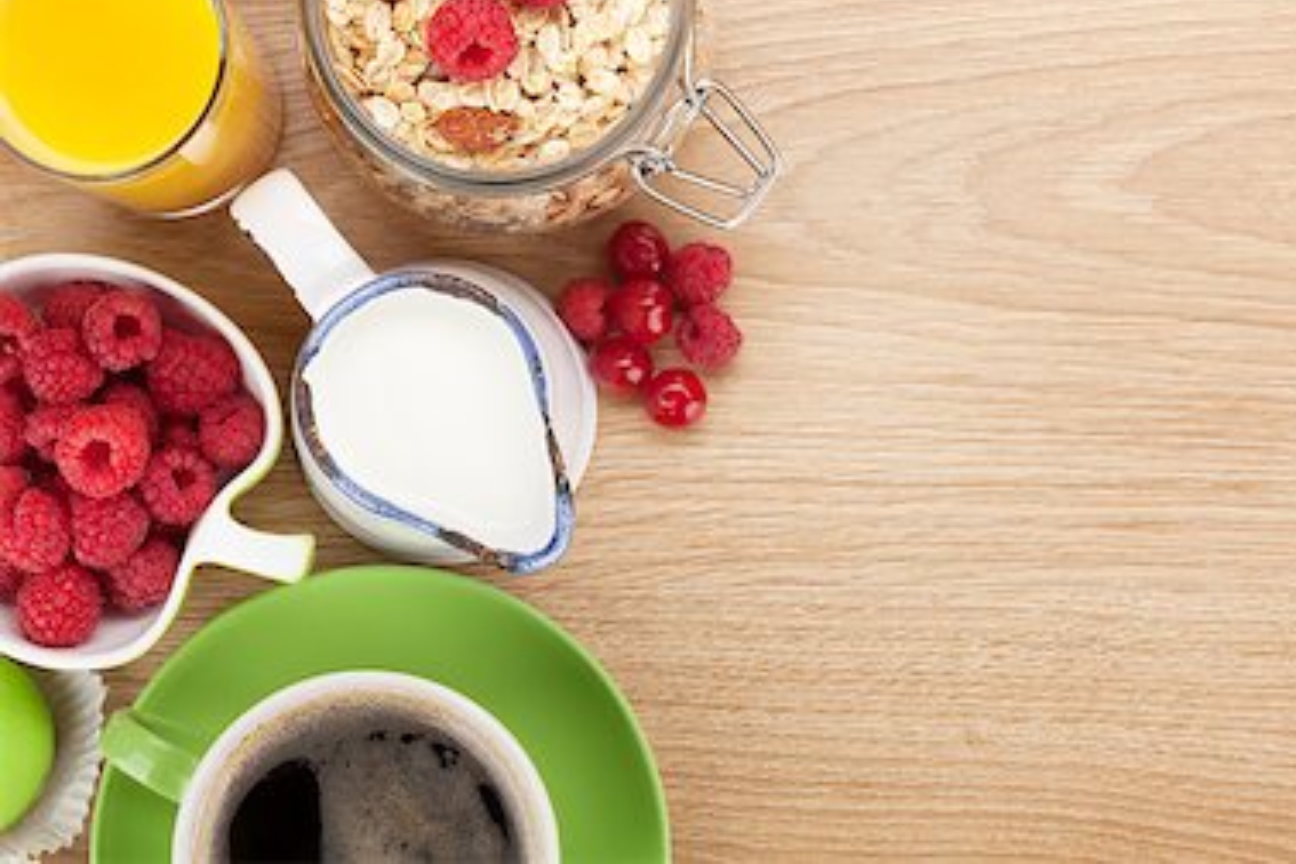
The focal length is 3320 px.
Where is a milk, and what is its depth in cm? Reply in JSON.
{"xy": [437, 416], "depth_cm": 75.2}
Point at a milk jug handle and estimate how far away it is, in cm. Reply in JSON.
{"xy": [300, 241], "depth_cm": 75.2}
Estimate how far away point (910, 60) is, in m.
0.81
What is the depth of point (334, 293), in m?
0.75
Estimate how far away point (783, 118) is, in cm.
80.2
